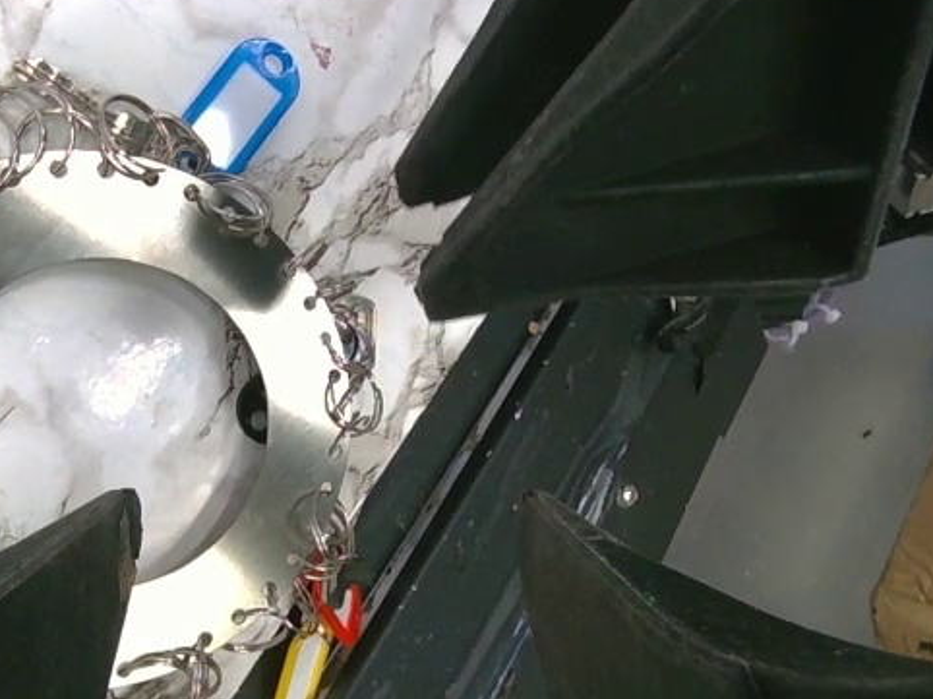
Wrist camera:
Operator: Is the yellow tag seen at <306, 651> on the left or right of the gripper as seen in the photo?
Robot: Looks like left.
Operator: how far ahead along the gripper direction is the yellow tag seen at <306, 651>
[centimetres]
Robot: Close to 2.0 centimetres.
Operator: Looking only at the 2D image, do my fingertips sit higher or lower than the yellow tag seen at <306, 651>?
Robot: In the 2D image, the fingertips appear higher than the yellow tag seen at <306, 651>.
